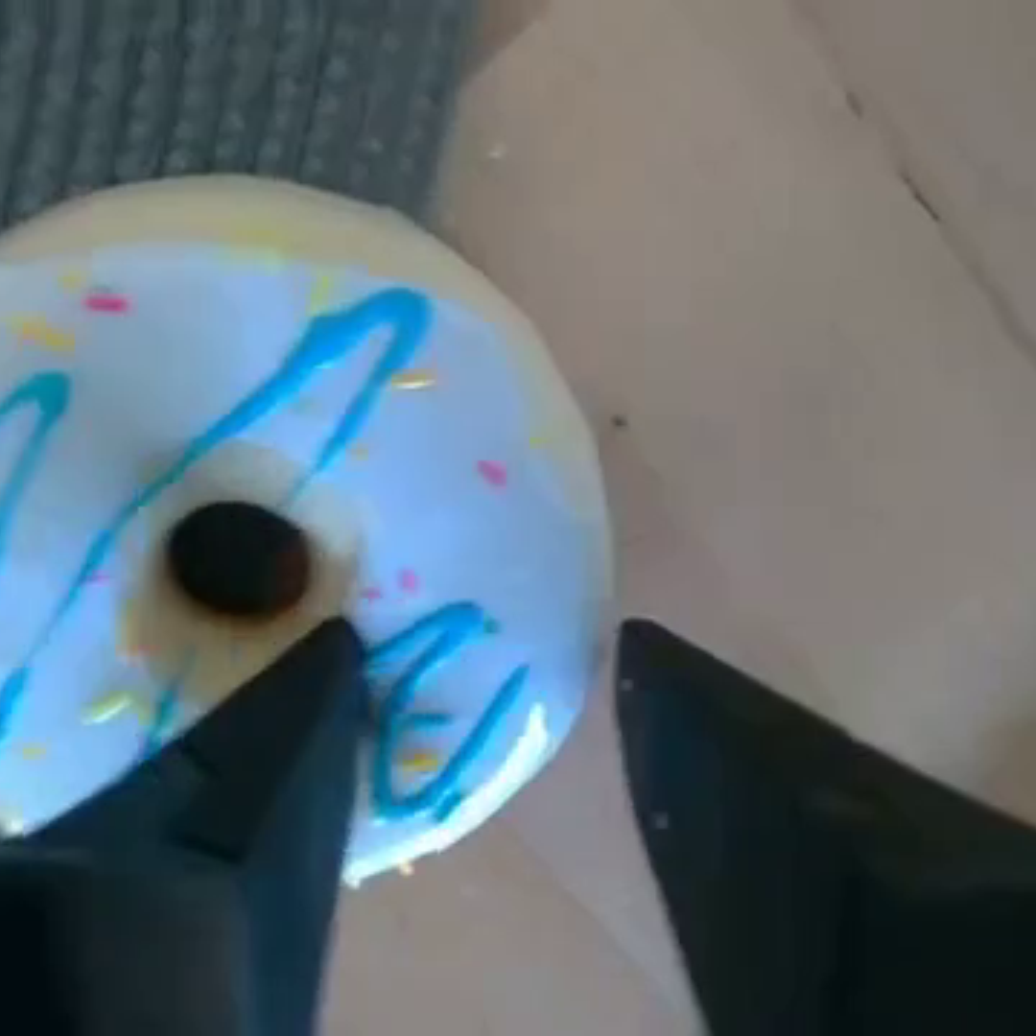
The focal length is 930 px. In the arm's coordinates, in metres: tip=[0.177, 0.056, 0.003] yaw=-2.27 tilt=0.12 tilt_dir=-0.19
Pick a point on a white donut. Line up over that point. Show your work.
White donut: at (231, 565)
Spot straight below the gripper: (507, 675)
Offset right in the image ≈ -0.030 m
Offset up in the image ≈ 0.015 m
Image right, in the arm's axes = (cos(yaw), sin(yaw)) = (cos(-2.27), sin(-2.27)) = (-0.644, -0.765)
Image up, in the arm's axes = (-sin(yaw), cos(yaw)) = (0.765, -0.644)
Move = offset right * image right + offset up * image up = -0.030 * (-0.644, -0.765) + 0.015 * (0.765, -0.644) = (0.031, 0.013) m
Target = tip + move = (0.177, 0.056) + (0.031, 0.013) = (0.208, 0.069) m
Distance to move = sqrt(0.031^2 + 0.013^2) = 0.034 m
Already lined up (within 0.02 m)? 0.034 >= 0.02, so no
